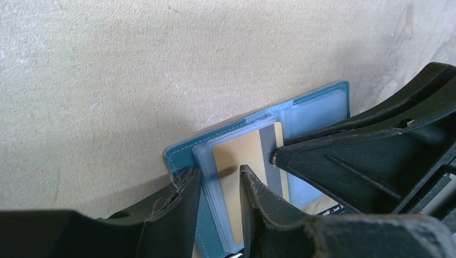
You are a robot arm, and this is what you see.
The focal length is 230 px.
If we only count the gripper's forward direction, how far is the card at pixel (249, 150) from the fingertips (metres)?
0.019
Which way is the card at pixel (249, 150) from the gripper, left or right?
right
